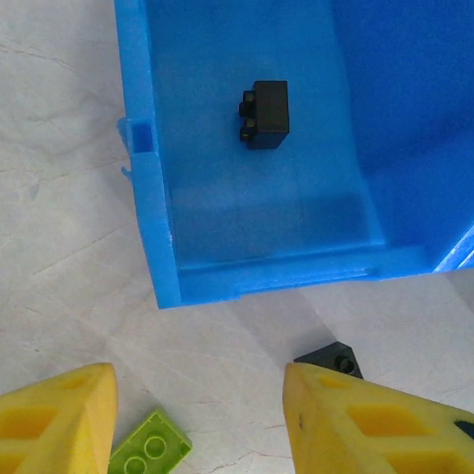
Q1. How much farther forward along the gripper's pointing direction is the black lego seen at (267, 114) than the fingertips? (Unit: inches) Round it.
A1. approx. 6 in

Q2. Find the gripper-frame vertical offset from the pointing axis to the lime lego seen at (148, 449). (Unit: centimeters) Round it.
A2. 14 cm down

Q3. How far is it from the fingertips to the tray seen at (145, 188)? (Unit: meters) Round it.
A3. approx. 0.07 m

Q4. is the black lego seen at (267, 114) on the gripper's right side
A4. yep

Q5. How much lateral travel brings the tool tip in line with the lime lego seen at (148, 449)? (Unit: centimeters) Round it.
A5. 3 cm left

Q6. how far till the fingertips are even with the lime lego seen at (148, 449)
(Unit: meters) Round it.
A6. approx. 0.08 m

